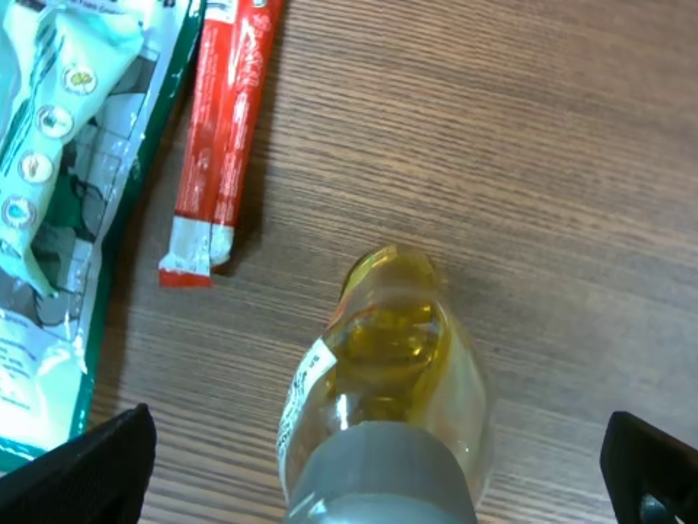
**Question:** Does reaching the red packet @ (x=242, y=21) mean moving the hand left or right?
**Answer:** Left.

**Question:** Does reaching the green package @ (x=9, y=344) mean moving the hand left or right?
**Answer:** Left.

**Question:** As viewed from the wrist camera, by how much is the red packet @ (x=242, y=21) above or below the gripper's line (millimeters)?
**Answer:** Up: 81mm.

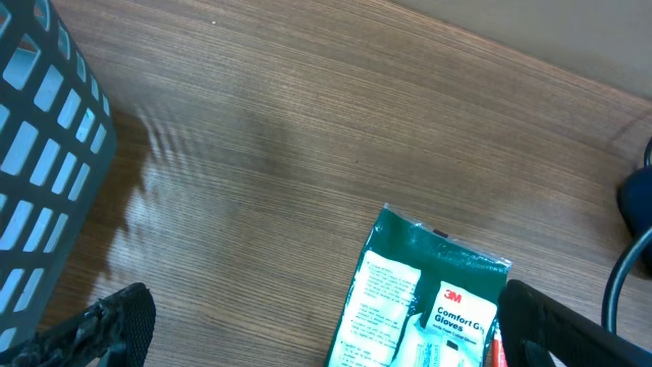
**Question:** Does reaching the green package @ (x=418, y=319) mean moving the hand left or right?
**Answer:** Right.

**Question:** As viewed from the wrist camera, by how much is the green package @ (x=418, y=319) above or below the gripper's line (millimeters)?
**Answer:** Down: 155mm.

